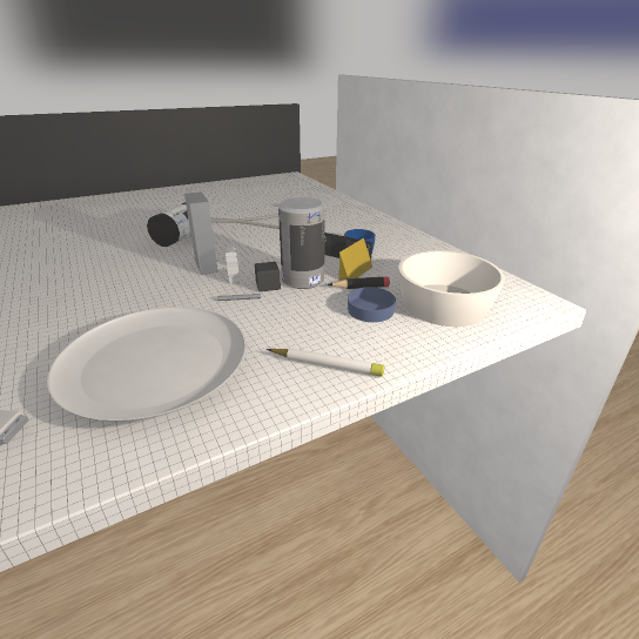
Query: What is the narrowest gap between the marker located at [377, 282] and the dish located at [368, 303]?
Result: Approximately 0.026 meters
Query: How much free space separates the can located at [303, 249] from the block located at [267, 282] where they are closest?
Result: Approximately 0.006 meters
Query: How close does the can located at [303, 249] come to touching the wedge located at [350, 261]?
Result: Approximately 0.023 meters
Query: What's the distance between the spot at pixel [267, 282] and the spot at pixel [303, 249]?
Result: Approximately 0.074 meters
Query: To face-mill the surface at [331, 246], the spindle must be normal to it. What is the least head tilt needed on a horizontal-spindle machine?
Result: Approximately 0°
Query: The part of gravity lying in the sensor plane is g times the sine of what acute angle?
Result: Approximately 58°
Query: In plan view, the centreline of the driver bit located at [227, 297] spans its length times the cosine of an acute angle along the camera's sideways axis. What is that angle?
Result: Approximately 7°
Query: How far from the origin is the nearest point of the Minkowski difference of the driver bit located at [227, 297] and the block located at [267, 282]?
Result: Approximately 0.013 meters
